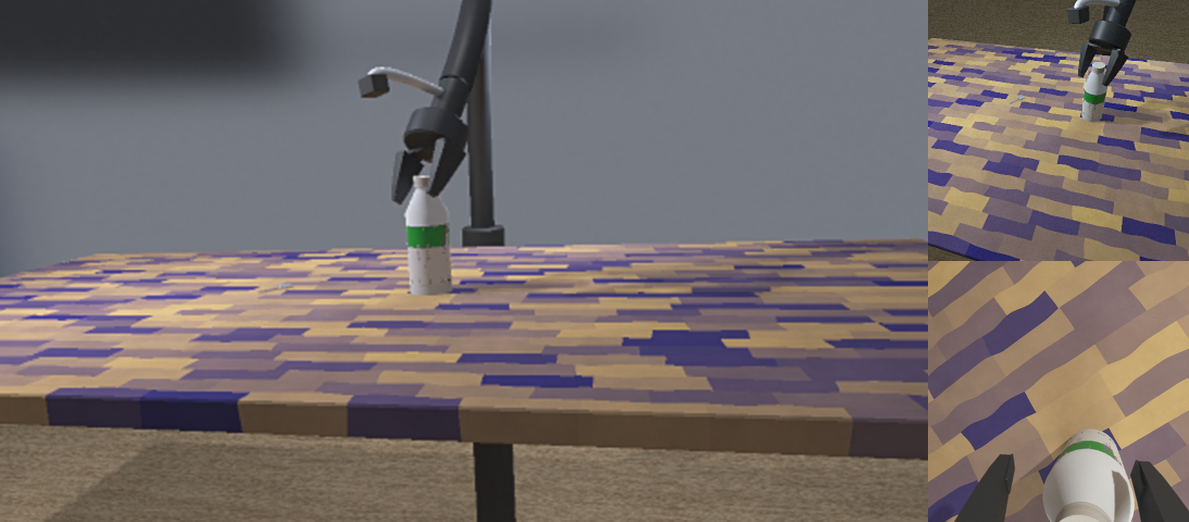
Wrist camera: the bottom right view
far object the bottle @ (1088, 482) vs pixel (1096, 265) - pixel (1096, 265)
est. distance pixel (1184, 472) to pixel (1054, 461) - 13.5 centimetres
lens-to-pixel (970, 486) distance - 28.4 centimetres
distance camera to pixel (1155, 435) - 25.0 centimetres
